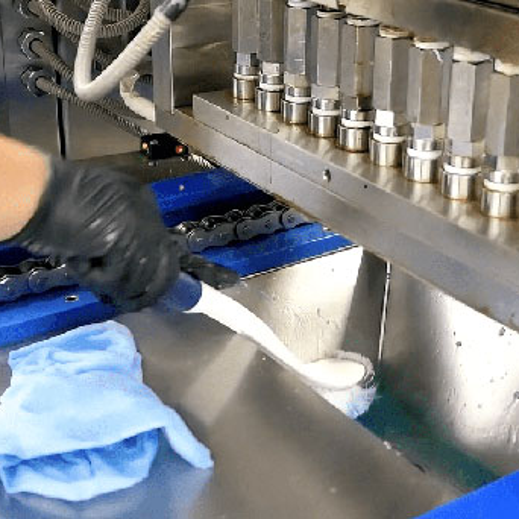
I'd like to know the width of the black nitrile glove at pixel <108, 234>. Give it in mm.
That'd be about 89 mm.
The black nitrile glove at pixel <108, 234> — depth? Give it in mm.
Roughly 1244 mm from the viewpoint.
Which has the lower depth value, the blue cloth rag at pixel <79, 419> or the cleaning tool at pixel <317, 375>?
The blue cloth rag sits closer.
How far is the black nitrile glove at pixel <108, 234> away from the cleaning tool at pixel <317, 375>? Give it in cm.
It's about 29.1 cm.
